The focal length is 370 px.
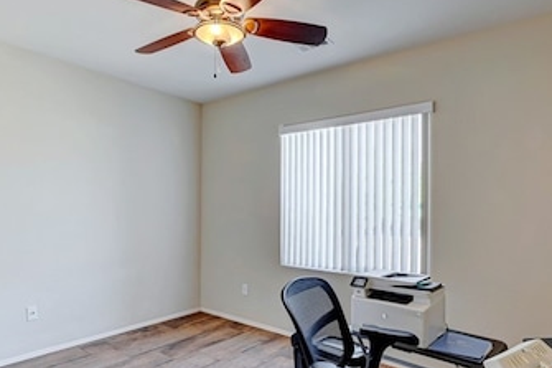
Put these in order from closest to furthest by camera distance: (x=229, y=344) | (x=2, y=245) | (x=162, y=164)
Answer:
1. (x=2, y=245)
2. (x=229, y=344)
3. (x=162, y=164)

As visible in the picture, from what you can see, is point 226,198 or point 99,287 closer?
point 99,287

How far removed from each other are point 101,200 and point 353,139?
7.96 ft

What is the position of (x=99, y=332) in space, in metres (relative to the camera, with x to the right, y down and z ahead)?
(-1.72, 1.44, 3.33)

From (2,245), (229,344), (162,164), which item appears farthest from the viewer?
(162,164)

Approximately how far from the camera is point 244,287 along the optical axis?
3.99 m

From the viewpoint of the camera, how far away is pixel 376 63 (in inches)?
130

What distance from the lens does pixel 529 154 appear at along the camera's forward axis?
2651mm

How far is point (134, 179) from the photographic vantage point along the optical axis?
372cm

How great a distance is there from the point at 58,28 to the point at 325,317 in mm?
2651

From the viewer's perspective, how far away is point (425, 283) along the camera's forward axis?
7.02ft

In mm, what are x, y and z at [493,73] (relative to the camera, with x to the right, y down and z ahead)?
(1482, -745, 2810)

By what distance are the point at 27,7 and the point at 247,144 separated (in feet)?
7.47

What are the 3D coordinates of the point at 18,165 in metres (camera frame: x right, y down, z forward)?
(-2.12, -0.14, 2.87)

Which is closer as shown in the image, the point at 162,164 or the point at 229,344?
the point at 229,344

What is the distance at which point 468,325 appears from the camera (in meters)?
2.76

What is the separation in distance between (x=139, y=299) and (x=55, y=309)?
2.78 feet

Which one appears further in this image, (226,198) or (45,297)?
(226,198)

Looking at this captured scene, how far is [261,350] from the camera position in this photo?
3.21 meters

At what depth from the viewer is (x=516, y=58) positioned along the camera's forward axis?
2.73 m

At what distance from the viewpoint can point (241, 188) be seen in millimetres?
4122

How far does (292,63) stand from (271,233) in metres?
1.65

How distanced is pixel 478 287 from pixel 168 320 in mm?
2984
